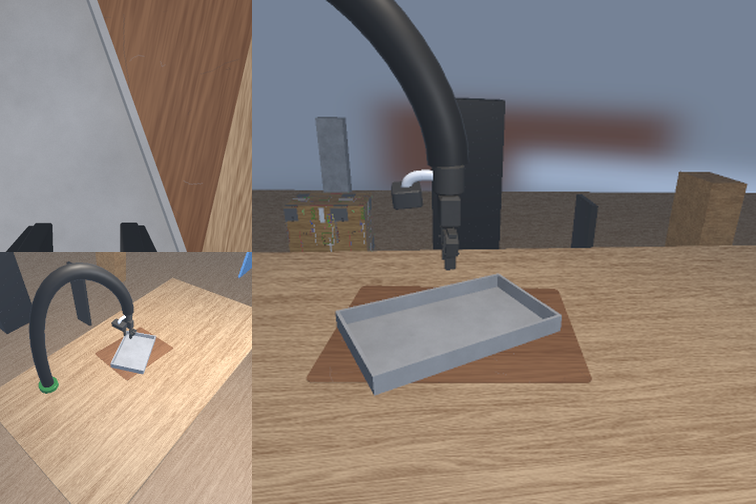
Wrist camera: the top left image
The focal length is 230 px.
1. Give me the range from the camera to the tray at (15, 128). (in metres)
I'd say 0.165 metres.
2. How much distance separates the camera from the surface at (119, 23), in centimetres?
It's 16.8 centimetres away.
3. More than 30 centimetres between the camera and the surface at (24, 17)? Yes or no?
no
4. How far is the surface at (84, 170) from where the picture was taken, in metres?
Roughly 0.172 metres.
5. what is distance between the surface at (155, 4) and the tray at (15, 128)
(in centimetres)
roughly 13.8 centimetres
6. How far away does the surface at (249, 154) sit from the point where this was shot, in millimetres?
I'd estimate 185 millimetres.
